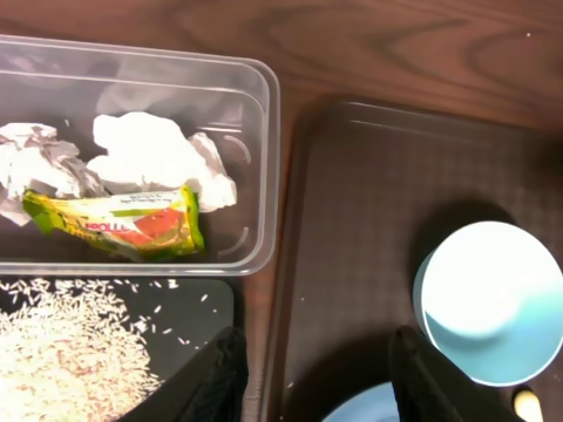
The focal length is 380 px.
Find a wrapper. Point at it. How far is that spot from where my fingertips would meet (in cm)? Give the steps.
Where the fingertips would meet: pixel (311, 346), depth ≈ 9.5 cm
Wrapper: pixel (113, 220), depth ≈ 26.0 cm
Ahead = object depth - fingertip depth = 26.0 - 9.5 = 16.5 cm
Right of the fingertips ≈ -13.8 cm
Down from the fingertips ≈ -2.7 cm
Total distance = sqrt(ahead^2 + right^2 + down^2) = sqrt(16.5^2 + (-13.8)^2 + (-2.7)^2) = 21.7 cm
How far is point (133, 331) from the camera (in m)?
0.29
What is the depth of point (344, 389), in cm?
30.2
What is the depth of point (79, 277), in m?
0.29
